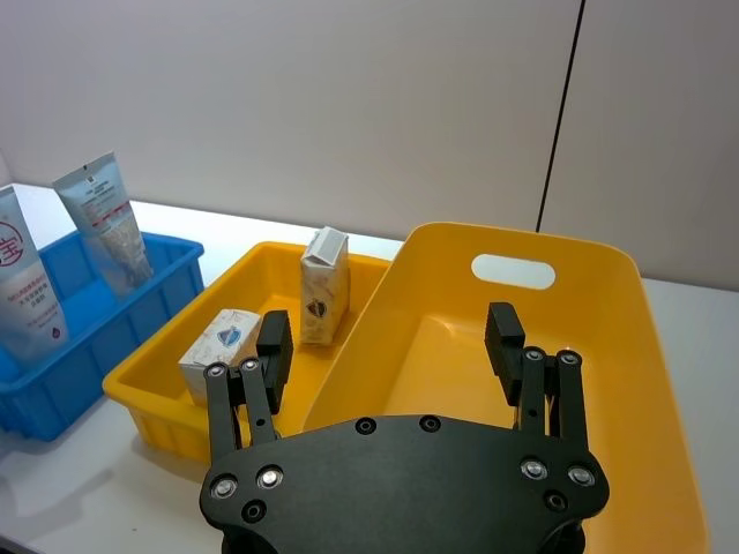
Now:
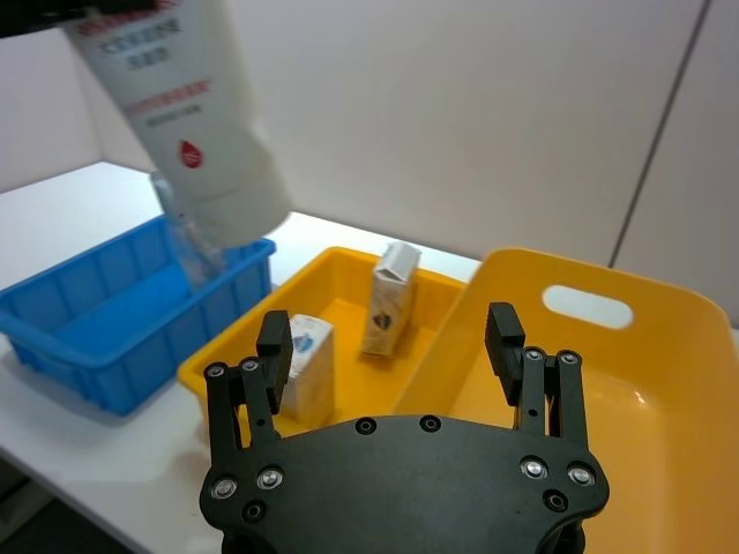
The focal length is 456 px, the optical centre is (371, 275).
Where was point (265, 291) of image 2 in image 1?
[195, 292]
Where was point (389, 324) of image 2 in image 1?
[324, 311]
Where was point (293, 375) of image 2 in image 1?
hidden
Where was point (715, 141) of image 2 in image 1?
[610, 104]
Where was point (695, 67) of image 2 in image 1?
[584, 36]
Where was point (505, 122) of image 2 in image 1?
[419, 102]
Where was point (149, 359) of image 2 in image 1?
[73, 377]
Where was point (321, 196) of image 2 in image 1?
[249, 194]
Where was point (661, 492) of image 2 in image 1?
[592, 434]
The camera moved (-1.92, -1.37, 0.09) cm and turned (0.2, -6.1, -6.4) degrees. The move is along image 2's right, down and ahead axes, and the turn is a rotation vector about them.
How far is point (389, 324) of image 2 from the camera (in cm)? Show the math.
In image 1: (324, 311)
Lens distortion: small
Without the rotation = (324, 311) rotated by (-0.2, 6.1, 6.4) degrees = (369, 310)
Parallax in x = 369 - 389 = -20 px
Pixels from centre = 369 - 371 = -2 px
Depth = (focal length × move right - pixels from centre × move ahead) / parallax = (456 × (-1.92) - (-2) × 0.09) / (-20) = (-875.52 - (-0.18)) / (-20) = -875.34 / (-20) = 43.8 cm
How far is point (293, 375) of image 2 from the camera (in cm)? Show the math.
In image 1: hidden, so can't triangulate
Estimated depth ≈ 30.5 cm
